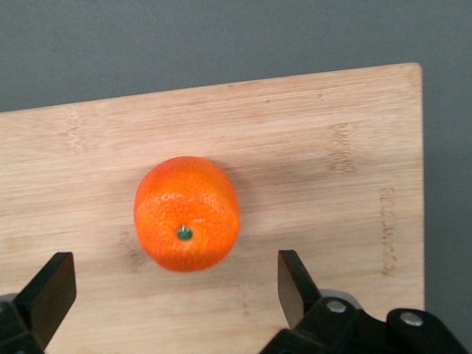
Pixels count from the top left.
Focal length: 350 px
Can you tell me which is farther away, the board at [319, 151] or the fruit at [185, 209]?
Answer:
board
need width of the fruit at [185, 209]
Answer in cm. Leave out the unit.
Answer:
6.0
